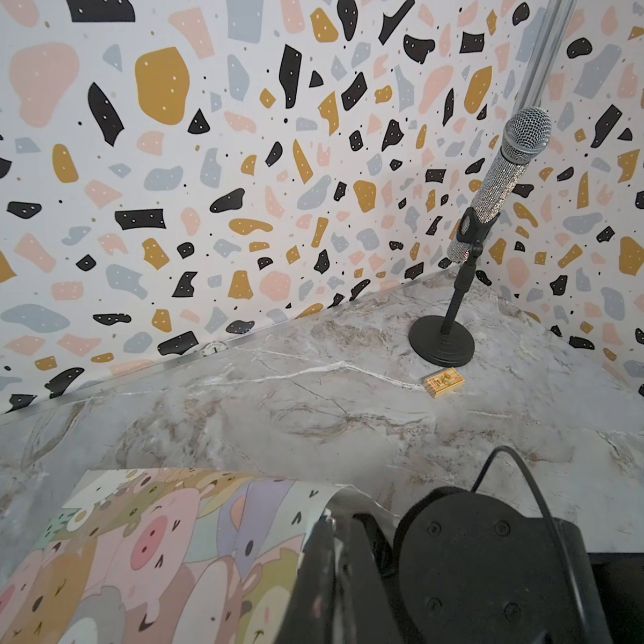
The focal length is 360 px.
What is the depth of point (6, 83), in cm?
31.3
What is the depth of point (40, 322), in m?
0.437
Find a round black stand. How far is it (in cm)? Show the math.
Pixel: (448, 350)
Edges: (410, 329), (473, 353)
Size in the image = √((473 − 410)² + (353 − 329)²) = 67 px
Physical size ≈ 11.2 cm
Distance from the camera = focal length × physical size / size in the image = 360 × 11.2 / 67 = 60.2 cm
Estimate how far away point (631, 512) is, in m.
0.454
